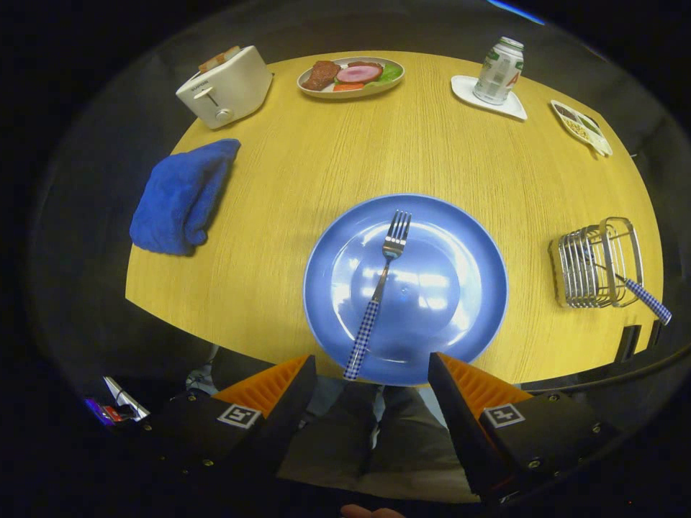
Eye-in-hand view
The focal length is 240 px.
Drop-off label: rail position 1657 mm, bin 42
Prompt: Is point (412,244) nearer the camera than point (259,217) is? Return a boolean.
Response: true

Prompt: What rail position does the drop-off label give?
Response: The label gives a rail position of 1657 mm.

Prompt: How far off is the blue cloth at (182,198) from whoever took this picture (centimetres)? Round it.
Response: 25cm

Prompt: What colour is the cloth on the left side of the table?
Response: The cloth is blue.

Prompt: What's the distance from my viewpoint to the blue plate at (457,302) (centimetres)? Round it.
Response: 23cm

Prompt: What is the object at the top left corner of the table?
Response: A toaster with bread in it

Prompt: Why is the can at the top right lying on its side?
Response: It isn't; it's standing upright.

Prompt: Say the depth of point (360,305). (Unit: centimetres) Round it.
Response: 24cm

